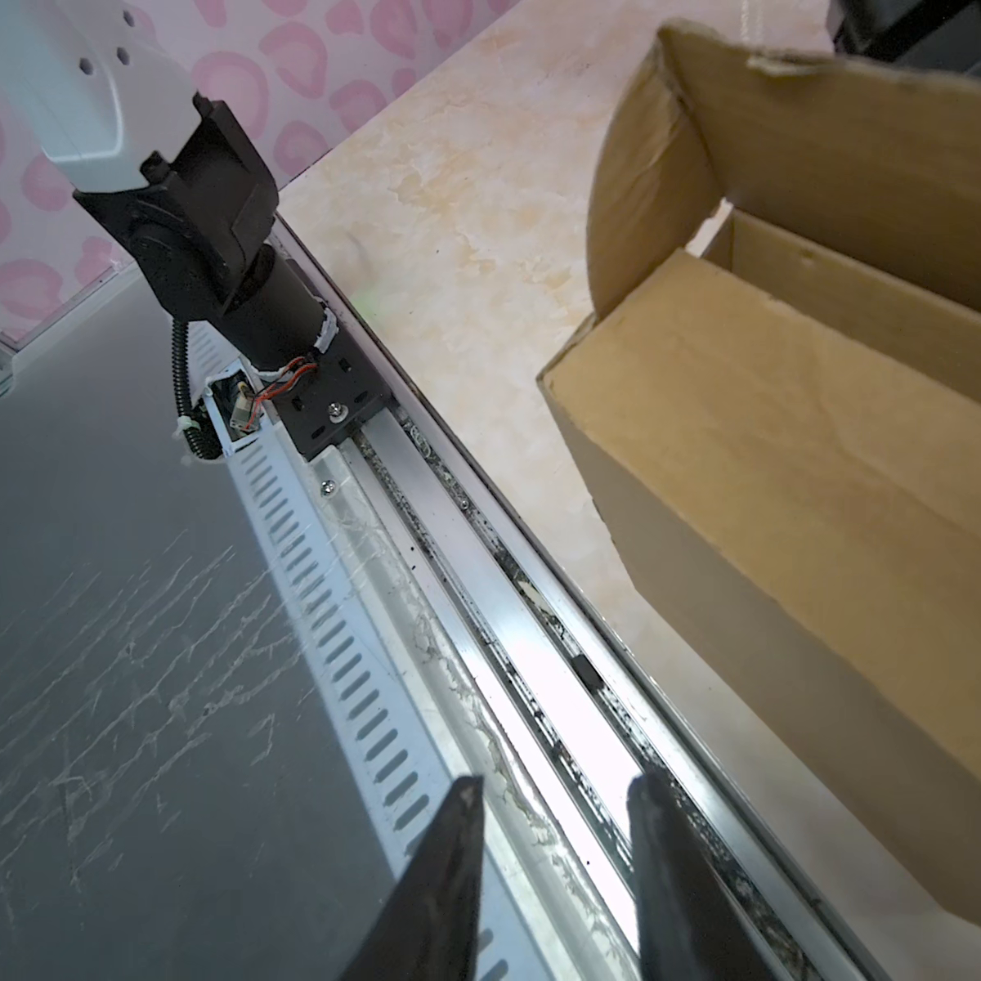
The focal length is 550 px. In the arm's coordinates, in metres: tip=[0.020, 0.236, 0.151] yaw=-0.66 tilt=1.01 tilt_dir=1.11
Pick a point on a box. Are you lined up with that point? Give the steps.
Box: at (951, 434)
Where the gripper would land if lowered vertically: (667, 819)
Offset right in the image: about 0.077 m
Offset up in the image: about 0.054 m
Image right, in the arm's axes = (cos(yaw), sin(yaw)) = (cos(-0.66), sin(-0.66)) = (0.790, -0.613)
Image up, in the arm's axes = (-sin(yaw), cos(yaw)) = (0.613, 0.790)
Move = offset right * image right + offset up * image up = 0.077 * (0.790, -0.613) + 0.054 * (0.613, 0.790) = (0.094, -0.005) m
New position = tip + move = (0.020, 0.236) + (0.094, -0.005) = (0.114, 0.231) m
Length of the move = sqrt(0.094^2 + (-0.005)^2) = 0.094 m
Lined up (within 0.02 m)? 0.094 >= 0.02, so no
